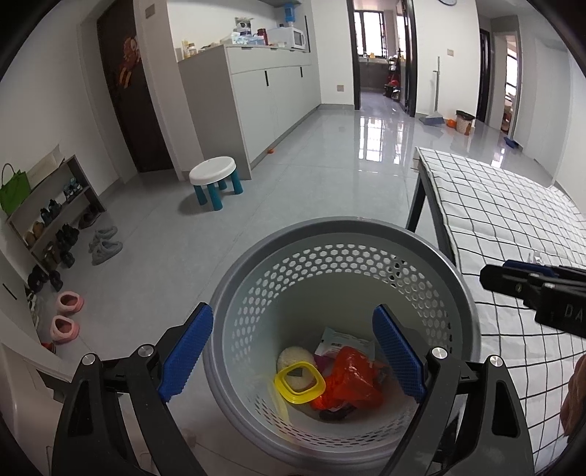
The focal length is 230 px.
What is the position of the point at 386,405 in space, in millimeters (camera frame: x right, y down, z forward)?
(140, 240, 254)

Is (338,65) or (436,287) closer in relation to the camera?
(436,287)

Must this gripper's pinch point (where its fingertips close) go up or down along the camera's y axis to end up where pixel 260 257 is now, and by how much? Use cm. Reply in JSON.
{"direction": "up", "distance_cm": 2.1}

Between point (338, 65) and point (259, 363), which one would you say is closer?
point (259, 363)

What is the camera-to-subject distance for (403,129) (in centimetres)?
192.9

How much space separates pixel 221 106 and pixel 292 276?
44.66 inches

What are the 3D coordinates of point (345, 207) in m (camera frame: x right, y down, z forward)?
(0.248, -0.180, 1.053)

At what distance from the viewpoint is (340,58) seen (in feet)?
6.745

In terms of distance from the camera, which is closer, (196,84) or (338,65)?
(196,84)

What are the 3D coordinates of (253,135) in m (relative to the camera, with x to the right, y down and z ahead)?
(-0.247, -0.678, 1.258)

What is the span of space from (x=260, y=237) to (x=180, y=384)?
0.902m

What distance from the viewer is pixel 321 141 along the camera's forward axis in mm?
1686

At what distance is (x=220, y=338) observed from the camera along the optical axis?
18.6 cm

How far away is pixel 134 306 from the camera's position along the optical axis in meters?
0.751

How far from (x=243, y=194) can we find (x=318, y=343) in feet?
3.273

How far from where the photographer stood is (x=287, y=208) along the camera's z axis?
108.1cm

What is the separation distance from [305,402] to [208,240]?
846mm

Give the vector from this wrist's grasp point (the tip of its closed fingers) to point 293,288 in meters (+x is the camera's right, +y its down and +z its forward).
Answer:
(0.001, 0.026, 0.182)

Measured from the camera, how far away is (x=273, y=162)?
57.93 inches

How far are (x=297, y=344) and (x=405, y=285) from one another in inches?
8.50

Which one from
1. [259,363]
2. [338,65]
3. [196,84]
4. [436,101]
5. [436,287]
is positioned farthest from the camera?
[338,65]

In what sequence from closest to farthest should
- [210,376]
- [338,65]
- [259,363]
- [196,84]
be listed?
[210,376]
[259,363]
[196,84]
[338,65]

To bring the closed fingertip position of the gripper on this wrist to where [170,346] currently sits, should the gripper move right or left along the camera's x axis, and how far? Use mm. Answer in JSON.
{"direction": "left", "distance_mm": 48}

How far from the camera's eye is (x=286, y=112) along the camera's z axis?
164.3 centimetres

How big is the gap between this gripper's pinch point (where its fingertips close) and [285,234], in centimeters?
13.7

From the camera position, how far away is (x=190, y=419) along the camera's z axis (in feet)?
1.522

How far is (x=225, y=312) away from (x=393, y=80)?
15.695 ft
